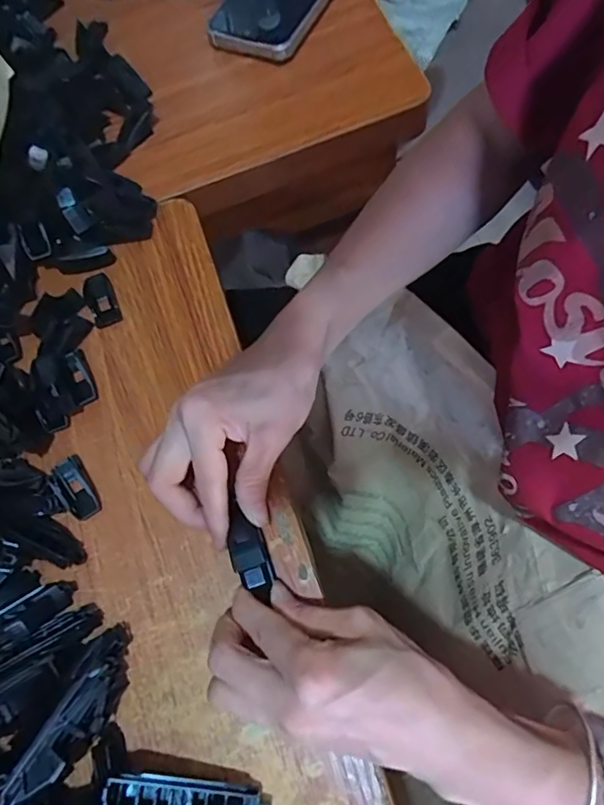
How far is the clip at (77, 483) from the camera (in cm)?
33.2
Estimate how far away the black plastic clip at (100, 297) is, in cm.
38.0
